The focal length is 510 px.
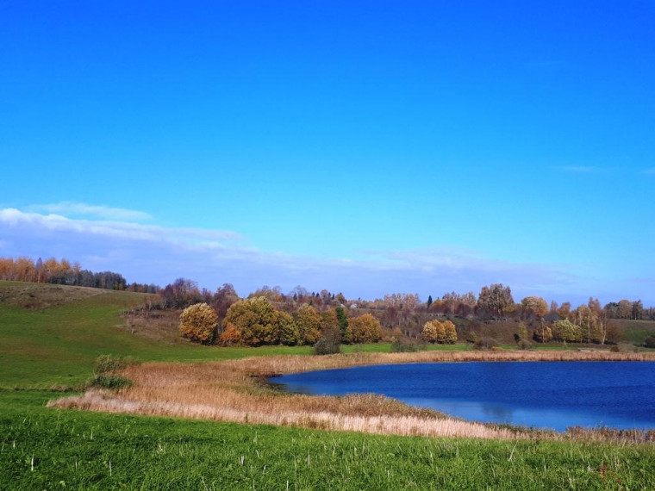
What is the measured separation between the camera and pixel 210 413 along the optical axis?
79.4 ft

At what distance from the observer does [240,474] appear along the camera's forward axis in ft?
36.6

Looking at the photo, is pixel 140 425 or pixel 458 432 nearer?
pixel 140 425

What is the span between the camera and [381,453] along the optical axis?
13.2 metres

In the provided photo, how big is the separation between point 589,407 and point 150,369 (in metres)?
38.1

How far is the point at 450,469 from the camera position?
444 inches

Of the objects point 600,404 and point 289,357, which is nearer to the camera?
point 600,404

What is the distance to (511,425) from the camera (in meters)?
27.7

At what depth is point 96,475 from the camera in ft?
35.6

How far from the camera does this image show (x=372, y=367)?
2820 inches

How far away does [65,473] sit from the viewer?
10891 mm

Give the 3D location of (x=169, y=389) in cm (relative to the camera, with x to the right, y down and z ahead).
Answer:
(-1060, 968, 3397)

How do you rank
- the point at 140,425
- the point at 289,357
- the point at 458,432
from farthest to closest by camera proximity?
the point at 289,357, the point at 458,432, the point at 140,425

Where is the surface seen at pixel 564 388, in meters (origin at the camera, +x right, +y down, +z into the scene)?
(23.99, 14.46, 51.38)

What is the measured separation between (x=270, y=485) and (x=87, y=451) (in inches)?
208

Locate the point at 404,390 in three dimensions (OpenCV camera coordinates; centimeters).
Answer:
(735, 1383, 4825)

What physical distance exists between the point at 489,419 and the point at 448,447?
21.3m

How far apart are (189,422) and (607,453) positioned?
14.8 metres

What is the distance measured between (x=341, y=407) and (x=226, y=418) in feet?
27.1

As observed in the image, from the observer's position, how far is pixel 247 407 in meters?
29.2

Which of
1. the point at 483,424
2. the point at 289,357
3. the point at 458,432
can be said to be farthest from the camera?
the point at 289,357

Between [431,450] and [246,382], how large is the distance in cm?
3490

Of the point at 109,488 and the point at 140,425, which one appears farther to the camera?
the point at 140,425
